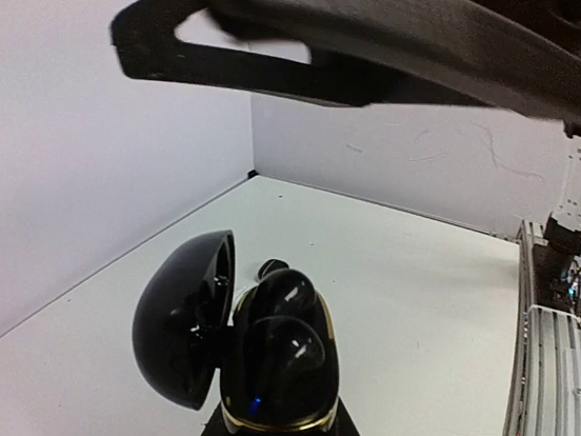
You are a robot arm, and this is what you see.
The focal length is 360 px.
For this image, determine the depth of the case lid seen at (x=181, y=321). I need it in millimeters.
About 70mm.

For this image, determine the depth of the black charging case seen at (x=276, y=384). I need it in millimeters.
About 64mm.

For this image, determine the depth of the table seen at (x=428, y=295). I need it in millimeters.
About 557mm.

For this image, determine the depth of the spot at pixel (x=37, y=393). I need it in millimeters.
About 366mm.

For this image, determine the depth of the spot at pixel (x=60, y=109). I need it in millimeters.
About 490mm.

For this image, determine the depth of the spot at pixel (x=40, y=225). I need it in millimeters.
About 508mm.

